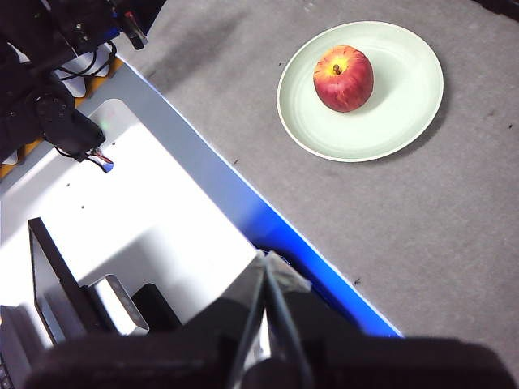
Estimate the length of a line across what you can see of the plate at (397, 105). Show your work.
True size ≈ 20.2 cm
Edge pixels: (276, 91), (443, 91)
Apparent size = 443 - 276 = 167 px
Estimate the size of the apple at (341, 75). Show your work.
True size ≈ 7.4 cm
Edge pixels: (321, 56), (366, 100)
Apparent size = √((366 - 321)² + (100 - 56)²) = 63 px
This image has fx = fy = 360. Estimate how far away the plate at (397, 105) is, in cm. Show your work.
Depth = focal length · true size / apparent size = 360 · 20.2 / 167 = 43.5 cm
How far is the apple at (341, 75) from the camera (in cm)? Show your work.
Depth = focal length · true size / apparent size = 360 · 7.4 / 63 = 42.3 cm
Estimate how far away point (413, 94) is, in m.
0.452
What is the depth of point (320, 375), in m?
0.063
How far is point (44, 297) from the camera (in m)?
0.421
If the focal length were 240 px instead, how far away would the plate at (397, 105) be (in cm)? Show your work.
Depth = focal length · true size / apparent size = 240 · 20.2 / 167 = 29.0 cm
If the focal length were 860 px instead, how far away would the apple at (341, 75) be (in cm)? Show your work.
Depth = focal length · true size / apparent size = 860 · 7.4 / 63 = 101.0 cm
